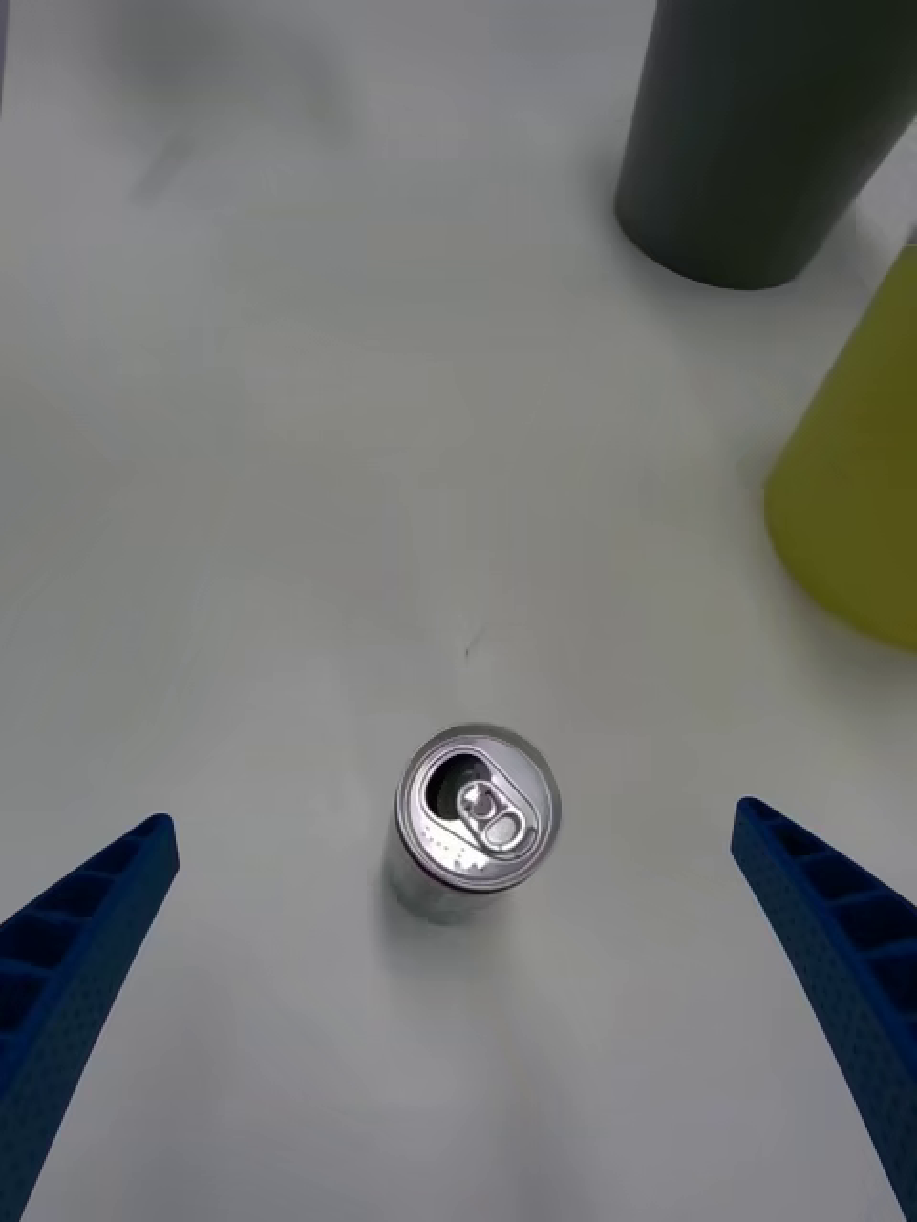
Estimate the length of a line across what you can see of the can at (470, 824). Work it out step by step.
Real size ≈ 4.9 cm
Edges: (395, 793), (543, 856)
Apparent size = √((543 - 395)² + (856 - 793)²) = 161 px
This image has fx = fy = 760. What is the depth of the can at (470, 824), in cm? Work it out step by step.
Distance from the camera = focal length × real size / apparent size = 760 × 4.9 / 161 = 23.1 cm
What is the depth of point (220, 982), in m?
0.284
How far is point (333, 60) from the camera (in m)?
0.598
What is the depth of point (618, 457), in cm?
44.0
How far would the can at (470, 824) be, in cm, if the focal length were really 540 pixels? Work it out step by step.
Distance from the camera = focal length × real size / apparent size = 540 × 4.9 / 161 = 16.4 cm
